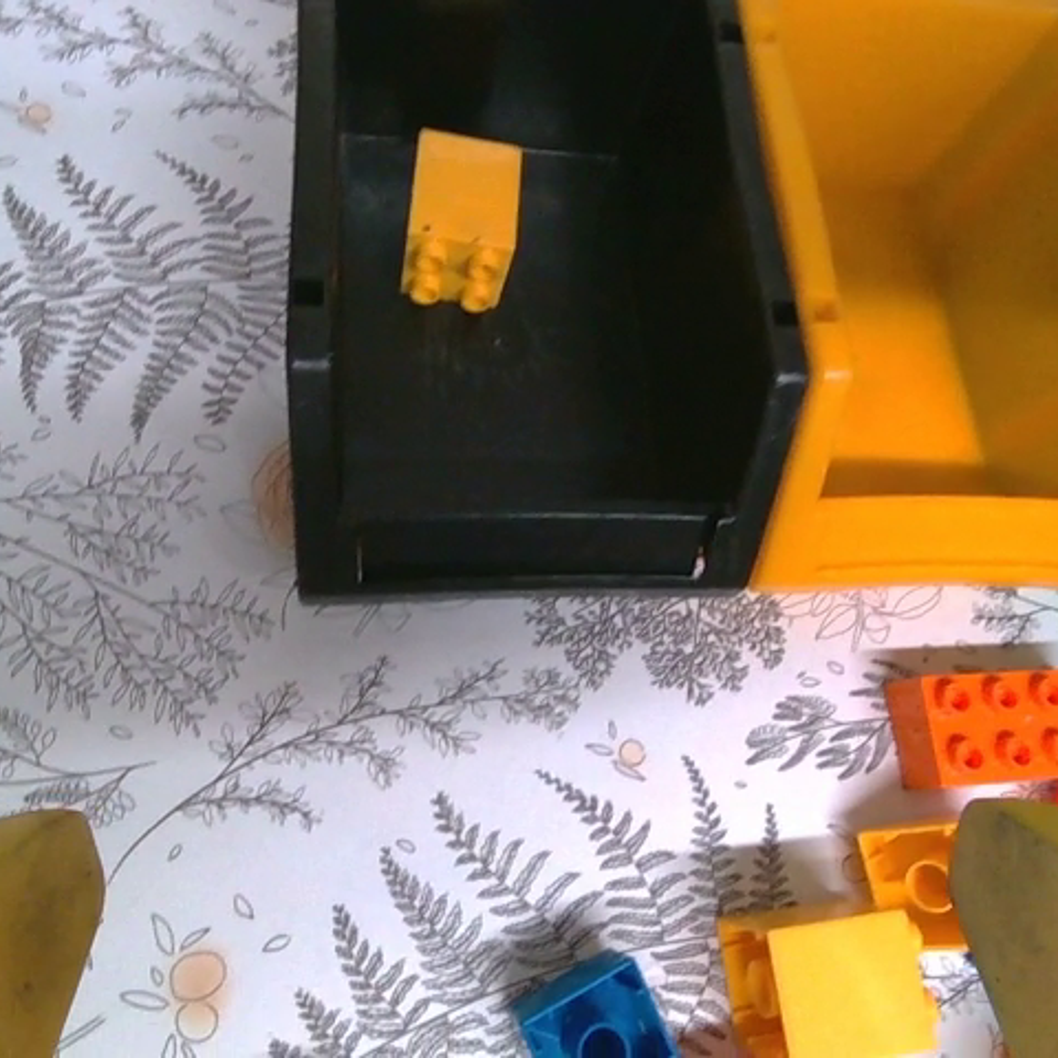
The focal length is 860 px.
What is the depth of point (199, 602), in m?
0.24
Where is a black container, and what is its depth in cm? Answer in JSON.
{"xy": [585, 435], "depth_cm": 27.1}
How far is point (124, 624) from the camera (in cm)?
23.1
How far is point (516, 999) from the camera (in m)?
0.22
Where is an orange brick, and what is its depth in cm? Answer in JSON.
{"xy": [997, 726], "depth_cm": 24.8}
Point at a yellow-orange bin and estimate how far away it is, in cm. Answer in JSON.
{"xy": [1001, 424], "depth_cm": 29.0}
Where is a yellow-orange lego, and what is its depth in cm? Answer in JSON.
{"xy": [463, 219], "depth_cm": 25.1}
